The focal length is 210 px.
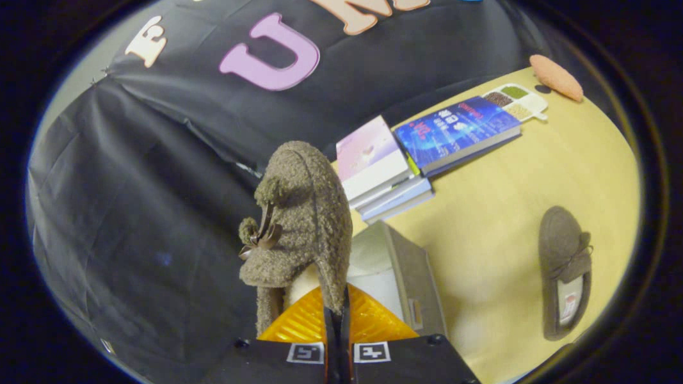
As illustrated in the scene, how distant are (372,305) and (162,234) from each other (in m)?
0.714

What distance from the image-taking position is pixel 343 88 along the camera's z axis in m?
0.663

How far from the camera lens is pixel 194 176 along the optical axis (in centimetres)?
67.3

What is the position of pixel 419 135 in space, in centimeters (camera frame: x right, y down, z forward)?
(17.1, -14.6, 42.7)

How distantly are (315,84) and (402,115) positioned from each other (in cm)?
34.2

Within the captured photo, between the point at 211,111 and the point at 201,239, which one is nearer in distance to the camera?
the point at 201,239

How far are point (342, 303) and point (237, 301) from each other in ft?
2.289

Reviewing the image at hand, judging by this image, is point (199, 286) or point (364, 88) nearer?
point (199, 286)

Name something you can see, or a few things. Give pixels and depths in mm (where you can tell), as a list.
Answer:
- fuzzy brown slipper (299, 224)
- open grey storage box (410, 273): 205 mm
- wooden table (487, 224): 283 mm

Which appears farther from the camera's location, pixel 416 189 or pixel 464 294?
pixel 416 189

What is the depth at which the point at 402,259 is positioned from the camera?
0.209m

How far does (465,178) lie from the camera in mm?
363

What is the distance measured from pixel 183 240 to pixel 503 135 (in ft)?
3.066

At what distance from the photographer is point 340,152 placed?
546 millimetres

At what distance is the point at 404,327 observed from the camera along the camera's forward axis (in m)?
0.078

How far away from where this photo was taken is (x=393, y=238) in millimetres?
219

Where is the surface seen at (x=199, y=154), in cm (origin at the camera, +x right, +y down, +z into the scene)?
(-58.9, -19.2, 72.0)

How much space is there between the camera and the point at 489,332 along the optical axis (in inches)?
6.63
